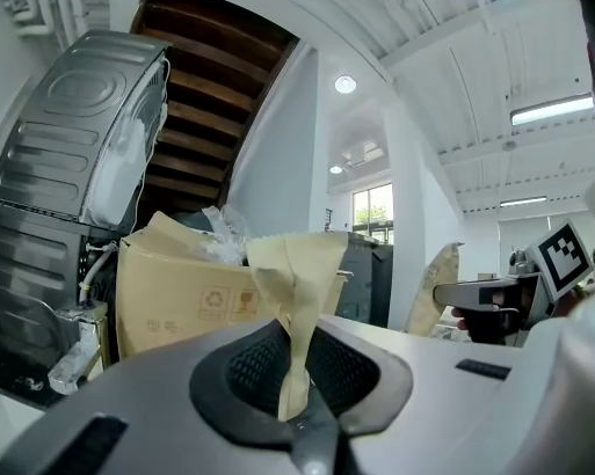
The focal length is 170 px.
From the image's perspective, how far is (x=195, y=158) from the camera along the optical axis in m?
1.557

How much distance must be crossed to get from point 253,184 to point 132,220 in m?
0.922

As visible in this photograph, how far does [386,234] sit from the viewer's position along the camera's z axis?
4203mm

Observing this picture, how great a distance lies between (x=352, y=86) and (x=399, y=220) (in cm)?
368.4

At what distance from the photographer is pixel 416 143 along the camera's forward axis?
1.208 m

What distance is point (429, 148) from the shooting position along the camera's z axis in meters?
2.031

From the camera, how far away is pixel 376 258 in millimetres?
1438

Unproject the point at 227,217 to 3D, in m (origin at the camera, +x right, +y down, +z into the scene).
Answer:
(-0.199, -0.058, 0.478)

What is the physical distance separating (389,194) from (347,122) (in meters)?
2.078

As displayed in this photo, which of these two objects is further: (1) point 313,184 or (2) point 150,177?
(2) point 150,177

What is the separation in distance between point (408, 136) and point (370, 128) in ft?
9.504

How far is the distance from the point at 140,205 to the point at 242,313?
214.6 cm

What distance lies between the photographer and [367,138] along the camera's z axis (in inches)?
146.91

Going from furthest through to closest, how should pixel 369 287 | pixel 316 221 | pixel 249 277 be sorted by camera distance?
pixel 369 287
pixel 316 221
pixel 249 277

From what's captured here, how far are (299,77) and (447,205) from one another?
181.30 inches

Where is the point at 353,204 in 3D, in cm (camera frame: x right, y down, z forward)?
(162.8, -96.1, 495.3)

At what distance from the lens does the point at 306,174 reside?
81.5 cm

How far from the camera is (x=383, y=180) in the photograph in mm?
4227

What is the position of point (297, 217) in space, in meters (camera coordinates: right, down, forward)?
(0.000, -0.096, 0.822)

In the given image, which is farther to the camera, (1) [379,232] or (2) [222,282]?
(1) [379,232]

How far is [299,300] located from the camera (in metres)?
0.096

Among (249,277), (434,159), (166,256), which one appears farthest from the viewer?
(434,159)

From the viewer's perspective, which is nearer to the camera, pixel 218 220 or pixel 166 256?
pixel 166 256
